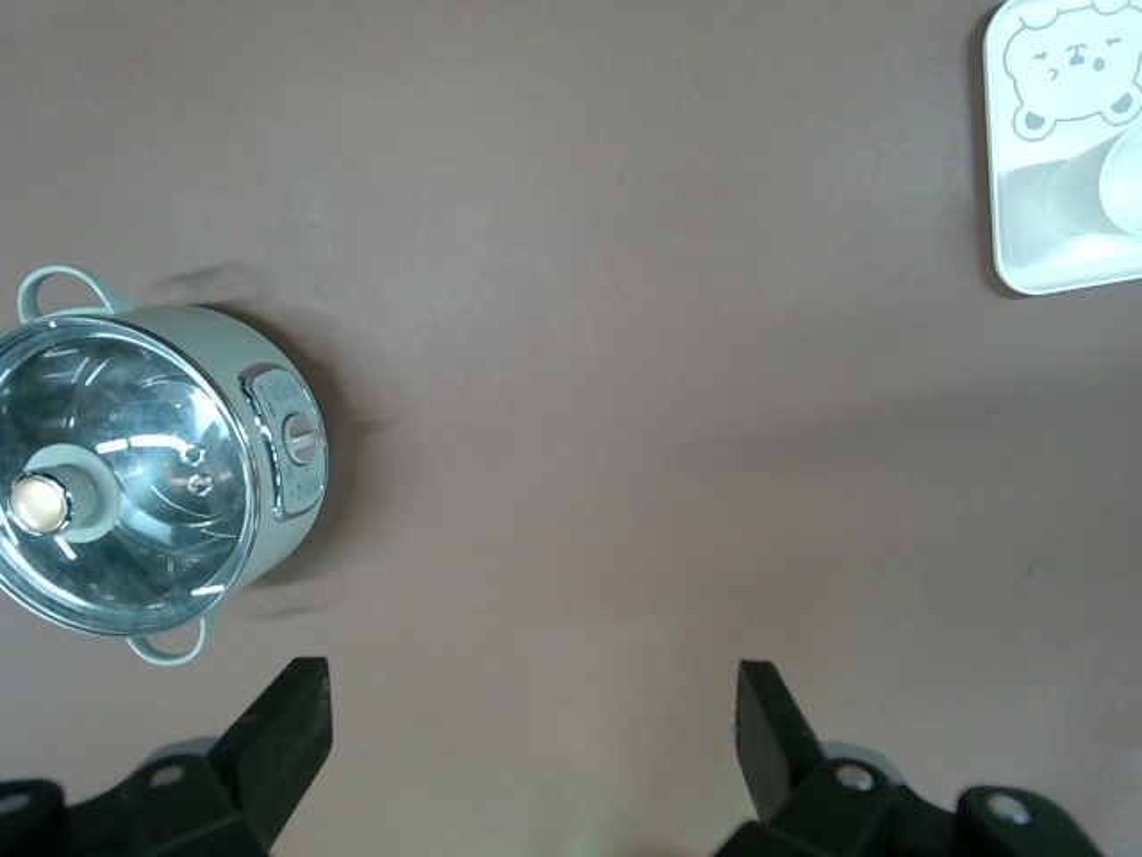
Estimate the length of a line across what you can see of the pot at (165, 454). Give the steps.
True span ~ 26.6 cm
Edges: (78, 630), (204, 309)
Span in the image = sqrt((204 - 78)**2 + (630 - 309)**2) = 345 px
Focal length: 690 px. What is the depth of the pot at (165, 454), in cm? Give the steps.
Distance = focal length * true span / span in the image = 690 * 26.6 / 345 = 53.2 cm
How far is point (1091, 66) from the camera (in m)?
0.517
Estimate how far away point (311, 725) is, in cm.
14.1
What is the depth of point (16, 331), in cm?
47.6
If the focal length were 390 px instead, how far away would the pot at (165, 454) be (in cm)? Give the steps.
Distance = focal length * true span / span in the image = 390 * 26.6 / 345 = 30.1 cm
